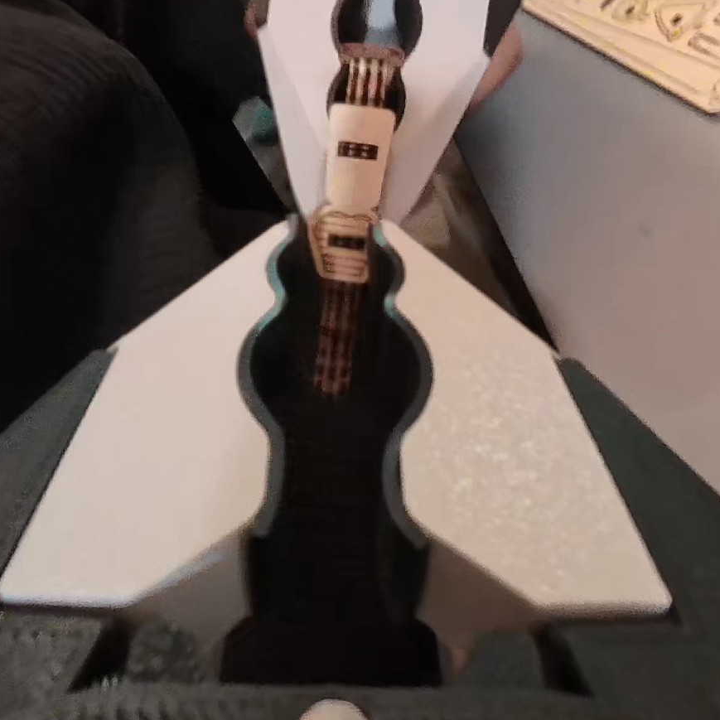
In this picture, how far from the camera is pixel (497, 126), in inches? 9.7 inches.
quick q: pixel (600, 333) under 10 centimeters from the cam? No.
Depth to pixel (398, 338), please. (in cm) 10.5 centimeters.
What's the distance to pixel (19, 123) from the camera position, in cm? 21.7 centimeters.
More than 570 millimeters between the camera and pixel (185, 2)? No.
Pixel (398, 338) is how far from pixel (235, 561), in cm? 4.5 centimeters.
